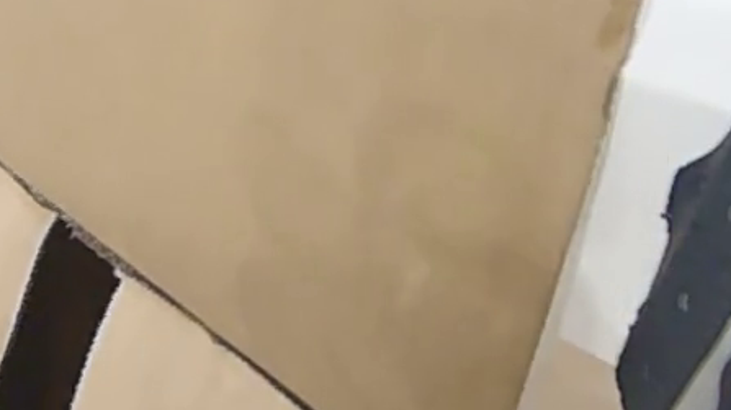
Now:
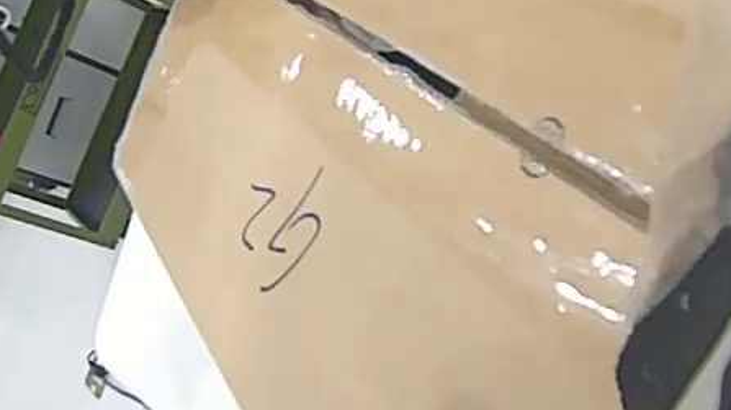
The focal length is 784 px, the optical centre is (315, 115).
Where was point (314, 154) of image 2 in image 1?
out of view
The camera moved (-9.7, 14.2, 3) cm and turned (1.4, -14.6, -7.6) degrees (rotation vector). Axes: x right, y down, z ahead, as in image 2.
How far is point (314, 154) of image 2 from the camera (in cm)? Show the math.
Match in image 1: out of view, so can't triangulate
Estimated depth ≈ 25.1 cm
